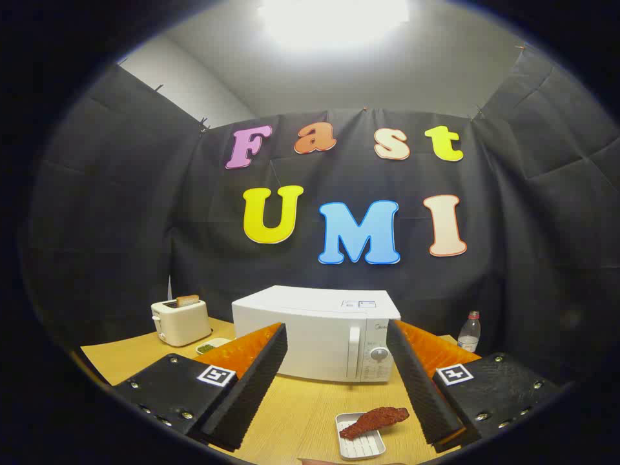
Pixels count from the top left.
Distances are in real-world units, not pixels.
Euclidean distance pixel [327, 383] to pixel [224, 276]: 732mm.
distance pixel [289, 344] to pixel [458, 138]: 1279mm.
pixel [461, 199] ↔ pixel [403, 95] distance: 1987mm.
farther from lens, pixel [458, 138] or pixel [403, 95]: Pixel [403, 95].
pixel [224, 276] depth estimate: 944mm.
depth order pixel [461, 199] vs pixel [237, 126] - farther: Pixel [237, 126].
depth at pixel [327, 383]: 398mm.
